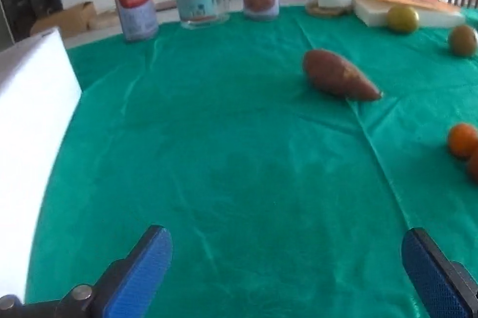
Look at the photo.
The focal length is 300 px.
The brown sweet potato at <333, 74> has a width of 0.04 m.
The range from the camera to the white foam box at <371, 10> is 0.44 m.
